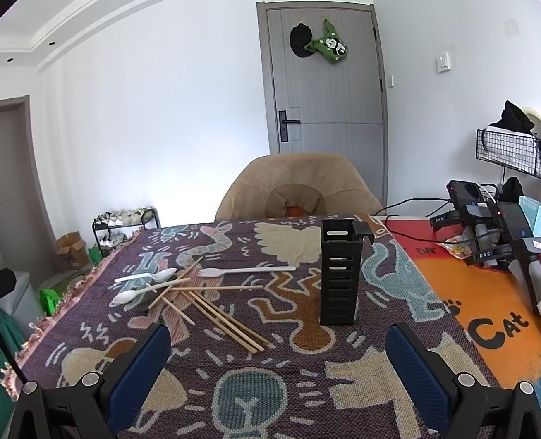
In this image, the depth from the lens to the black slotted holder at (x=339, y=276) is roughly 28.2 centimetres.
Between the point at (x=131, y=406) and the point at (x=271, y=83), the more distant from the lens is the point at (x=271, y=83).
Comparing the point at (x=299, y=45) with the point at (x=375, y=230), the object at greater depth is the point at (x=299, y=45).
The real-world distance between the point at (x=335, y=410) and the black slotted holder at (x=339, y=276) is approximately 15.1 centimetres.
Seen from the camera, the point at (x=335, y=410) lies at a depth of 18.9 centimetres.
